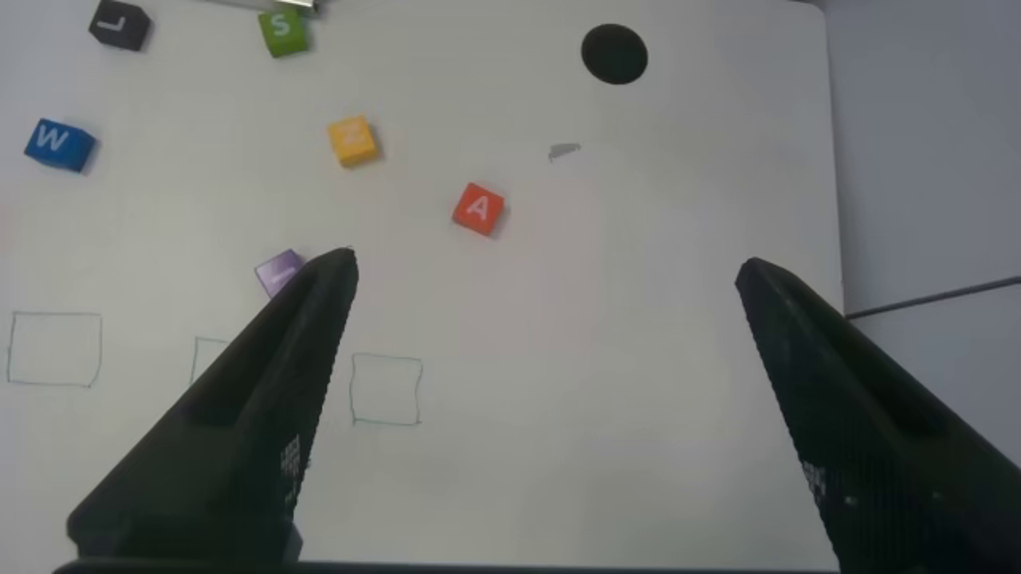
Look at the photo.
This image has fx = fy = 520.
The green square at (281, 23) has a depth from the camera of 40 centimeters.
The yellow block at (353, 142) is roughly 3 centimeters across.
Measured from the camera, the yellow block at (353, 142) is 39 centimeters away.
